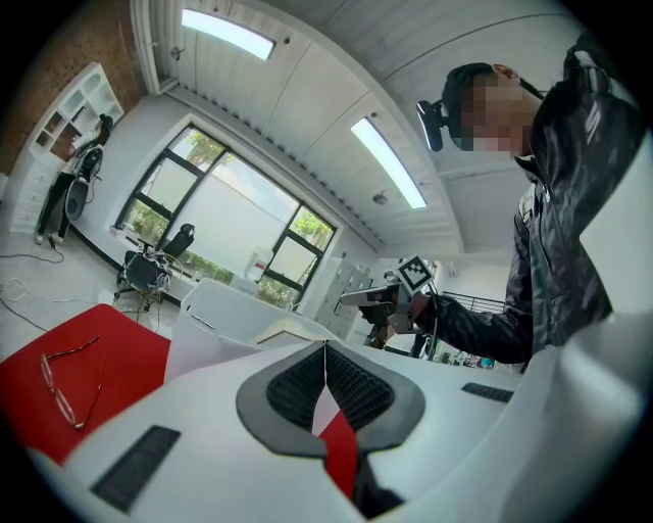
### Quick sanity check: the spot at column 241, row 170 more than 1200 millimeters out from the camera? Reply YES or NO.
YES

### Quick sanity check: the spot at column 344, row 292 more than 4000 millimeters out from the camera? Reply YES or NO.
NO

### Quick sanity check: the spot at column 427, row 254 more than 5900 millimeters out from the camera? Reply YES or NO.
NO

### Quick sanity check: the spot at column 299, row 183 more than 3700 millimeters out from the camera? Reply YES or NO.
NO

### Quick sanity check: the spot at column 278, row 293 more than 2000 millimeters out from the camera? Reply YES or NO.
YES

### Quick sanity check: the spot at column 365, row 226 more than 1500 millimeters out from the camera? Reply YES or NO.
YES

